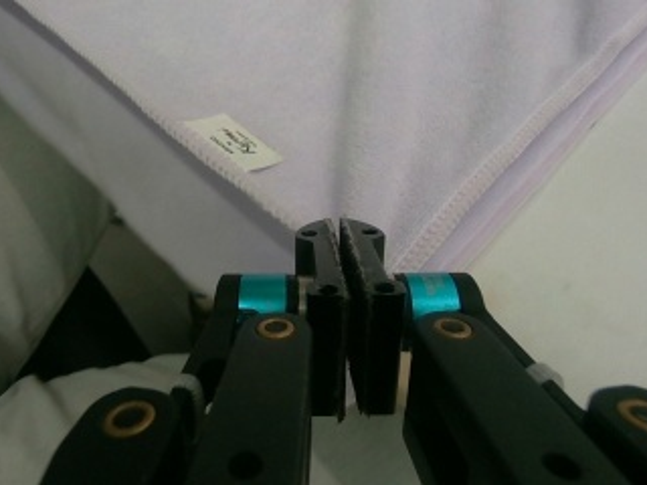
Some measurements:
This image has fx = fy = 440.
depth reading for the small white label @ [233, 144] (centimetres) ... 15.1
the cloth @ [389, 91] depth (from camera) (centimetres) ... 16.6
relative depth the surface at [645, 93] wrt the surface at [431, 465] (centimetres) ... 10.9
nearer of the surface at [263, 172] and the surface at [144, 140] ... surface at [263, 172]
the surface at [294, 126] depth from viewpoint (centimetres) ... 16.2
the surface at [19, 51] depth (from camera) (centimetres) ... 20.3
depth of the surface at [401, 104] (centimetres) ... 16.3
